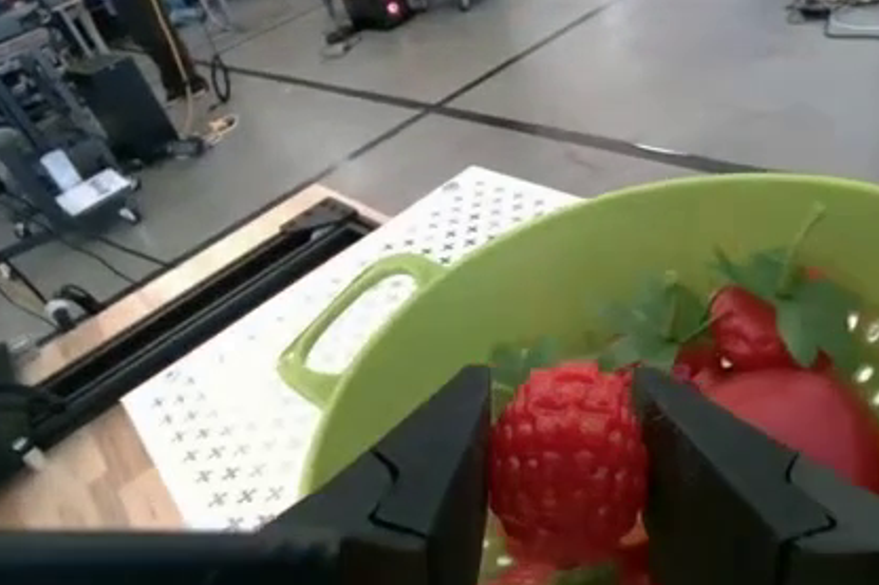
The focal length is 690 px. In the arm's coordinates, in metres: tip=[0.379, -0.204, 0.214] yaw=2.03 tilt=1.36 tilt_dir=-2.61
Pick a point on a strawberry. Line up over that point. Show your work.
Strawberry: at (565, 453)
Spot straight below the gripper: (562, 393)
Error right in the picture ≈ 0.001 m
Error up in the picture ≈ -0.018 m
Picture right, in the arm's axes = (cos(yaw), sin(yaw)) = (cos(2.03), sin(2.03)) = (-0.443, 0.896)
Picture up, in the arm's axes = (-sin(yaw), cos(yaw)) = (-0.896, -0.443)
Move = error right * picture right + error up * picture up = 0.001 * (-0.443, 0.896) + (-0.018) * (-0.896, -0.443) = (0.016, 0.009) m
New position = tip + move = (0.379, -0.204) + (0.016, 0.009) = (0.395, -0.195) m
Distance to move = sqrt(0.016^2 + 0.009^2) = 0.018 m
Lined up to begin with (within 0.02 m)? 0.018 < 0.02, so yes
